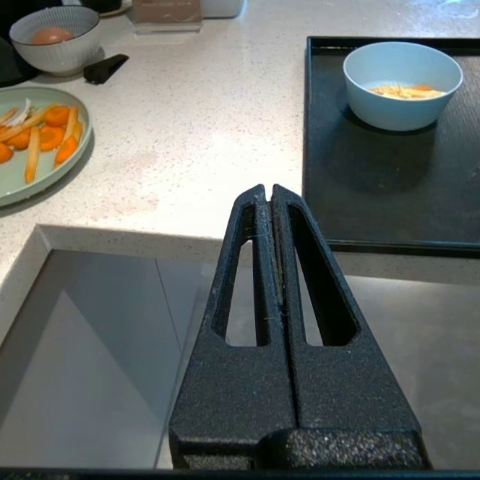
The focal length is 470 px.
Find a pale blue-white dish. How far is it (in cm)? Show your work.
Pixel: (392, 61)
Edge pixels: (346, 86), (460, 86)
Span in the image = 460 - 346 = 114 px
True span ~ 12.1 cm
Depth = focal length * true span / span in the image = 470 * 12.1 / 114 = 49.9 cm
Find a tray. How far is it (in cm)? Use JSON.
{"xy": [463, 188], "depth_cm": 44.1}
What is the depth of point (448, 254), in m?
0.39
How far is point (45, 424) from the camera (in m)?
0.52
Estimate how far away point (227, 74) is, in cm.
60.5
